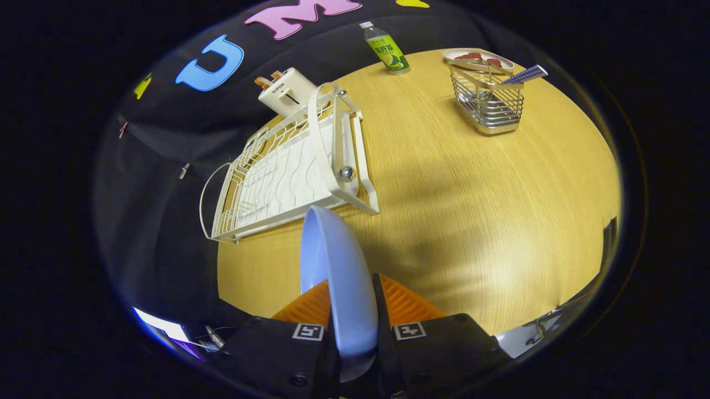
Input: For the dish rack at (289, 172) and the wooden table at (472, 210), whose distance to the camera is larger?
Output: the dish rack
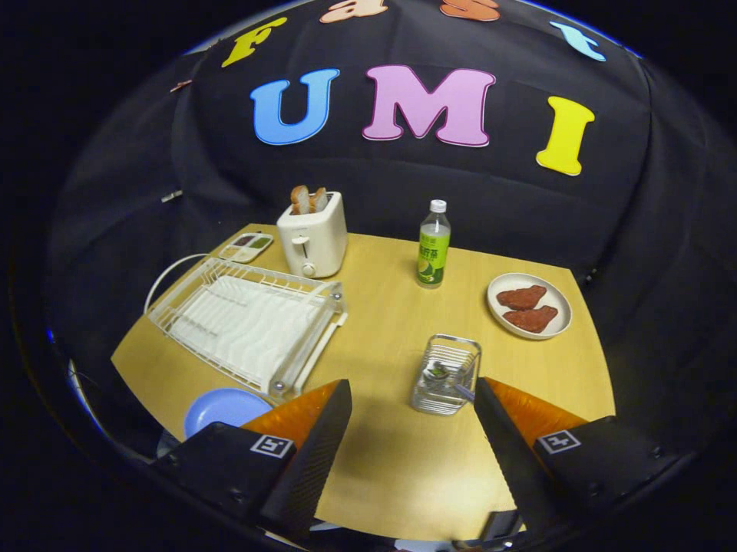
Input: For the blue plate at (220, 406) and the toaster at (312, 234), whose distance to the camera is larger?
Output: the toaster
